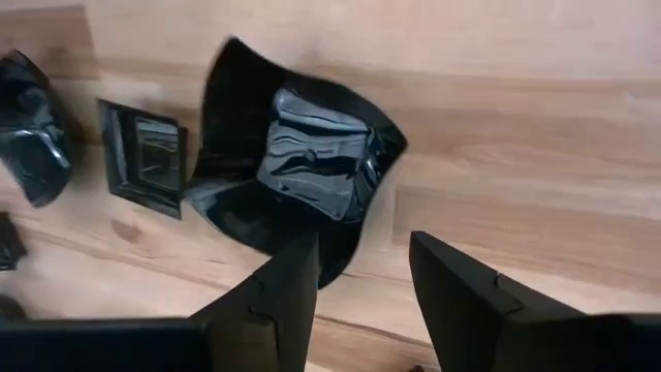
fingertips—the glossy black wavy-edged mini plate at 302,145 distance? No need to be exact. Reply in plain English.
About 0.06 m from the glossy black wavy-edged mini plate at 302,145.

